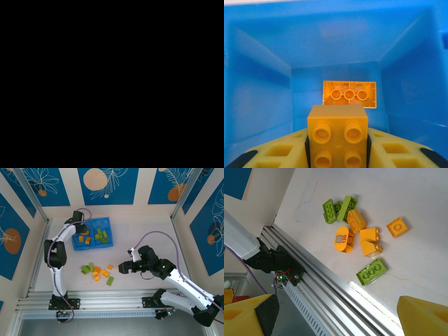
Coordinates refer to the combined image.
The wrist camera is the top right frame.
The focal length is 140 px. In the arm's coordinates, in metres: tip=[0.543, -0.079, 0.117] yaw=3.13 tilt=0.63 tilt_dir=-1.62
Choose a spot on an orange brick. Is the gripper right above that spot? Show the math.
Orange brick: at (337, 136)
Spot straight below the gripper: (338, 135)
Error right in the picture ≈ 0.000 m
Error up in the picture ≈ 0.002 m
Picture right, in the arm's axes = (cos(yaw), sin(yaw)) = (cos(3.13), sin(3.13)) = (-1.000, 0.012)
Picture up, in the arm's axes = (-sin(yaw), cos(yaw)) = (-0.012, -1.000)
Move = error right * picture right + error up * picture up = 0.000 * (-1.000, 0.012) + 0.002 * (-0.012, -1.000) = (0.000, -0.002) m
Goal = tip + move = (0.543, -0.079) + (0.000, -0.002) = (0.543, -0.081) m
Distance to move = sqrt(0.000^2 + (-0.002)^2) = 0.002 m
Lined up (within 0.02 m)? 0.002 < 0.02, so yes
